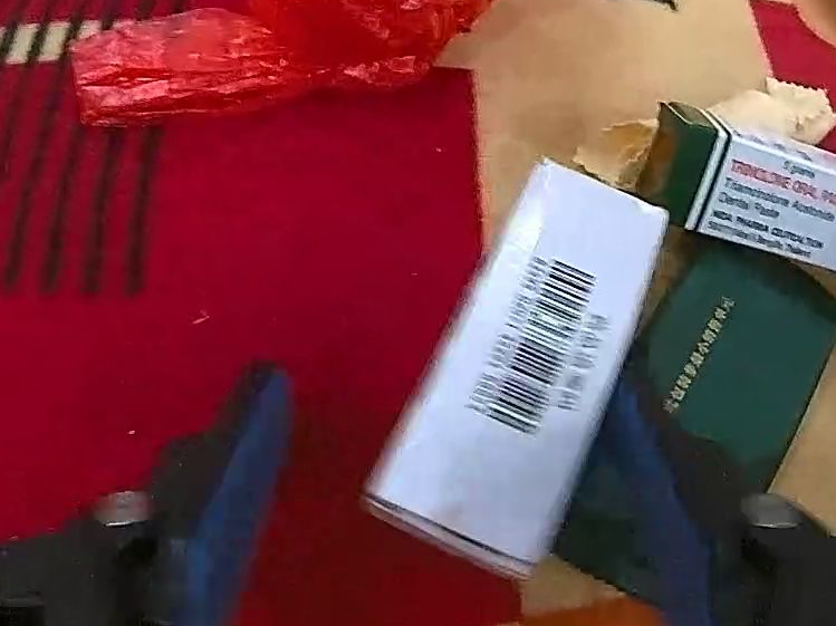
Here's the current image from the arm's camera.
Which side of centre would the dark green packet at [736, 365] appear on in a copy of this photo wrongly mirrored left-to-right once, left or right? Left.
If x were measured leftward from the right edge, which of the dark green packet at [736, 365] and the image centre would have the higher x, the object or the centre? The centre.
